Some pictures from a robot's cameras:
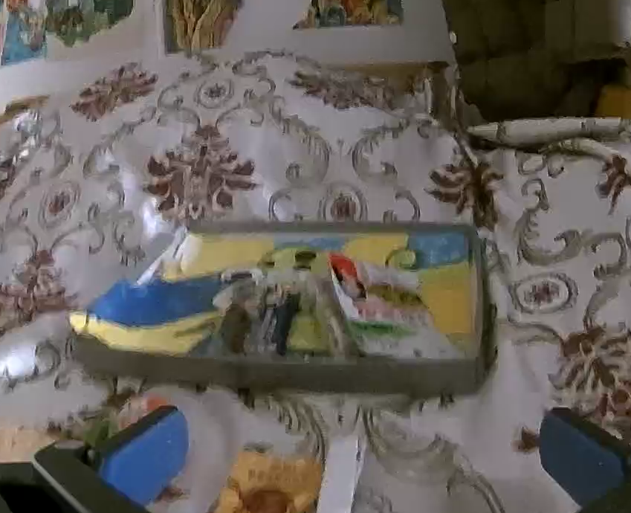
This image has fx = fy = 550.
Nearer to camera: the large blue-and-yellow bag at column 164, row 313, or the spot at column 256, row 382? Of the two, the large blue-and-yellow bag at column 164, row 313 and the spot at column 256, row 382, the one nearest the camera is the spot at column 256, row 382.
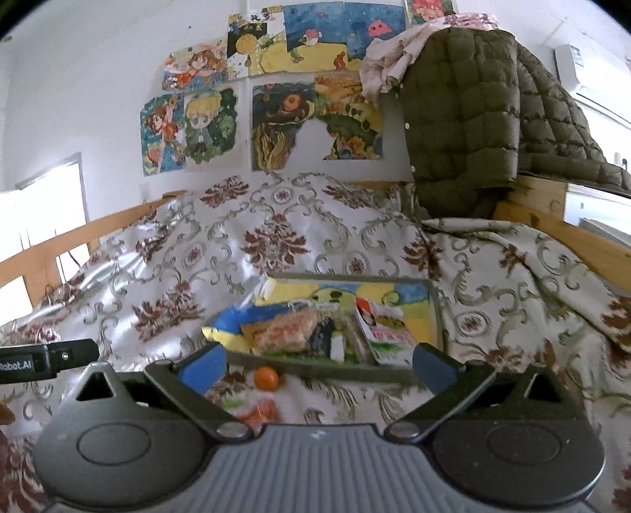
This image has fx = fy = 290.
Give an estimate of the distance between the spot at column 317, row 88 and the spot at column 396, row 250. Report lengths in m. As the crow flies, the spot at column 317, row 88 to the spot at column 396, row 250 is 0.780 m.
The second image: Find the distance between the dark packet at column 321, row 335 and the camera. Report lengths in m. Measured from the camera, the dark packet at column 321, row 335 is 0.458 m away.
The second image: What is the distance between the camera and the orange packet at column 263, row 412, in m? Seen from the camera, the orange packet at column 263, row 412 lies at a depth of 0.304 m.
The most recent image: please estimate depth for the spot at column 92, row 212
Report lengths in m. The spot at column 92, row 212 has a depth from the camera of 1.227 m.
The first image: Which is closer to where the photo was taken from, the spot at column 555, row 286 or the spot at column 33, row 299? Of the two, the spot at column 555, row 286 and the spot at column 33, row 299, the one nearest the camera is the spot at column 555, row 286.
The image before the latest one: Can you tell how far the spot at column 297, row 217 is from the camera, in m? In camera coordinates, the spot at column 297, row 217 has a depth of 0.684 m.
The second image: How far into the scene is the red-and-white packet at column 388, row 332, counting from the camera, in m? The red-and-white packet at column 388, row 332 has a depth from the camera of 0.422 m.
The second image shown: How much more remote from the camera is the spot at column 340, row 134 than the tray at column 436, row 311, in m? The depth gap between the tray at column 436, row 311 and the farther spot at column 340, row 134 is 0.608 m.
